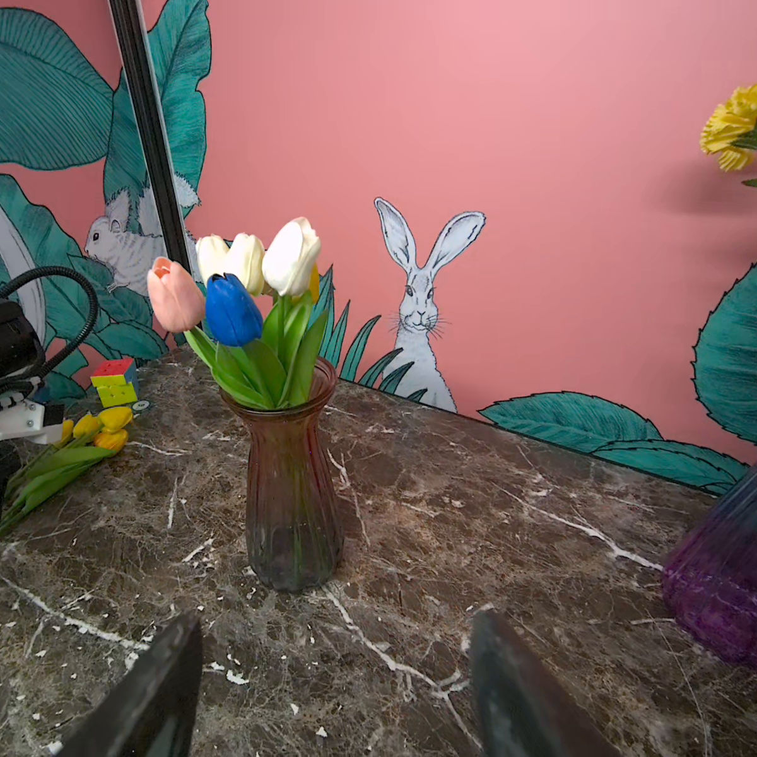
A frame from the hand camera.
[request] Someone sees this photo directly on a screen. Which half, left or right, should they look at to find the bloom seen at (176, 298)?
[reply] left
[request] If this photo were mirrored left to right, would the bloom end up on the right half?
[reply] yes
